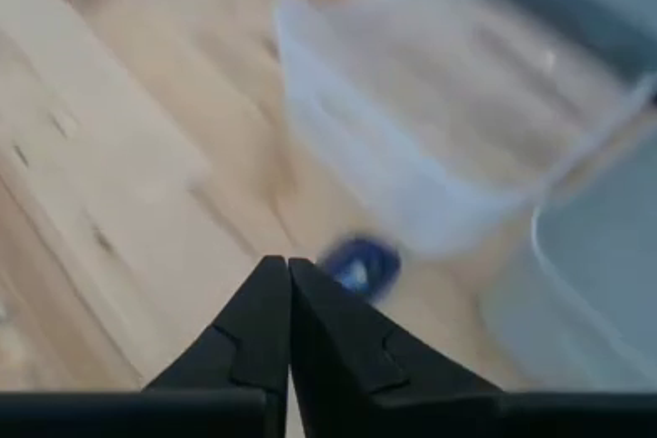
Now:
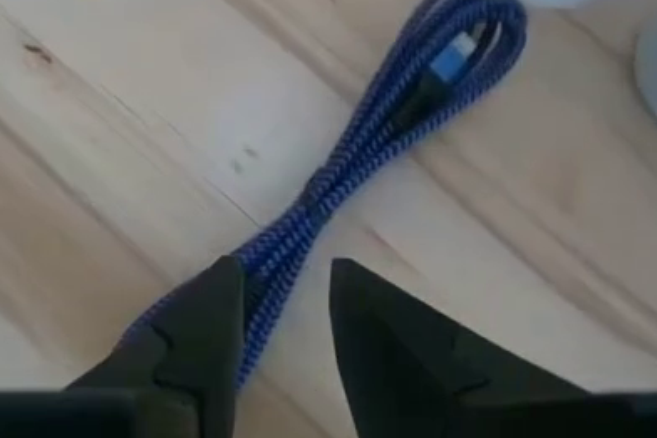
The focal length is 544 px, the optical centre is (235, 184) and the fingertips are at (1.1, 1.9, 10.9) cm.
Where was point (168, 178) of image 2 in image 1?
[165, 331]
